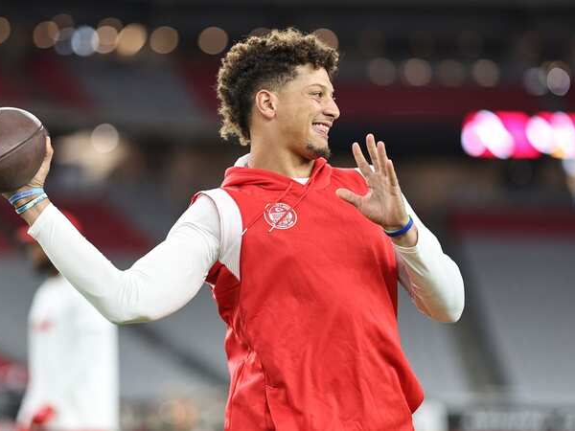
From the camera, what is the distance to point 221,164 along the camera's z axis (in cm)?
4765

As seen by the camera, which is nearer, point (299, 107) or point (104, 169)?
point (299, 107)

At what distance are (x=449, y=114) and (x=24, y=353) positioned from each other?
33.5ft

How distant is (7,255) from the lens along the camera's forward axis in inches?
1660

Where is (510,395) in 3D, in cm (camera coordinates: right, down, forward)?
(324, 261, 3370)

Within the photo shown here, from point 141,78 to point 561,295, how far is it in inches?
359

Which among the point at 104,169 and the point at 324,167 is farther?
the point at 104,169

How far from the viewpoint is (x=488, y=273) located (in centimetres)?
4358

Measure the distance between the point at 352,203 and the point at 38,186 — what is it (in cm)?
83

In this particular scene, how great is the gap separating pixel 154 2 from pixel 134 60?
2.35 meters

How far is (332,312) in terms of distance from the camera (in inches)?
245

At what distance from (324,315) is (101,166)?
141 feet

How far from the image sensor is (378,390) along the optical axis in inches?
247

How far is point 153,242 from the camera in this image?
4308 cm

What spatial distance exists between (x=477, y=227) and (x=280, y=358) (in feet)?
128

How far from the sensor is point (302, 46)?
6.85 metres

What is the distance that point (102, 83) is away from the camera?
43830 mm

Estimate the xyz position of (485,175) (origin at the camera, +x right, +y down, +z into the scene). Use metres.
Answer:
(4.04, -0.81, 47.36)

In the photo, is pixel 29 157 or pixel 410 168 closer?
pixel 29 157

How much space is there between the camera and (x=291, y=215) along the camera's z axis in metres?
6.43

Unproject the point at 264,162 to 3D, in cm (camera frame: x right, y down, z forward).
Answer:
(-7, -16, 686)
